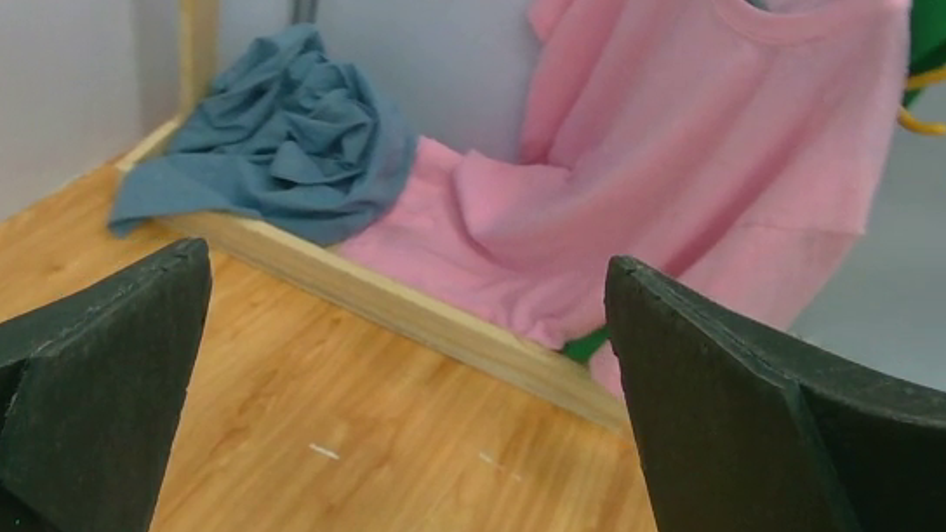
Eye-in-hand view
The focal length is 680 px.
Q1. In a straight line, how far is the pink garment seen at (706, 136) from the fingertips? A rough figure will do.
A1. roughly 39 centimetres

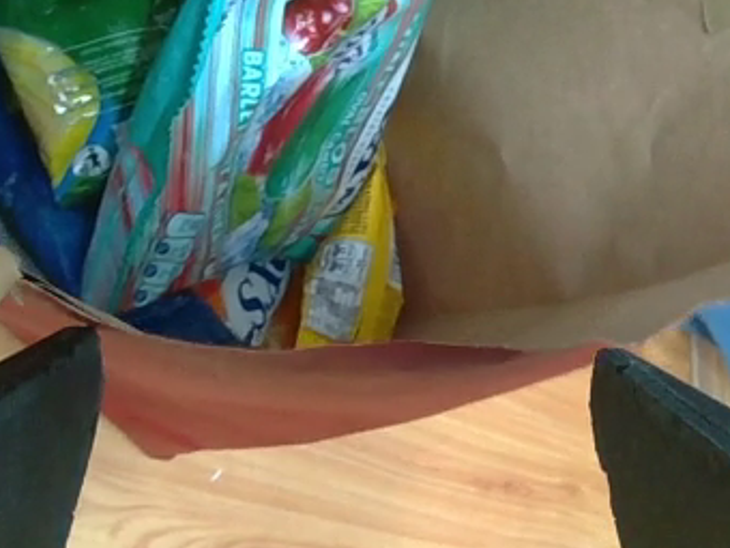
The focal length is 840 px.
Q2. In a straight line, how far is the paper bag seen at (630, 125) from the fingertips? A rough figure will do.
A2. roughly 19 centimetres

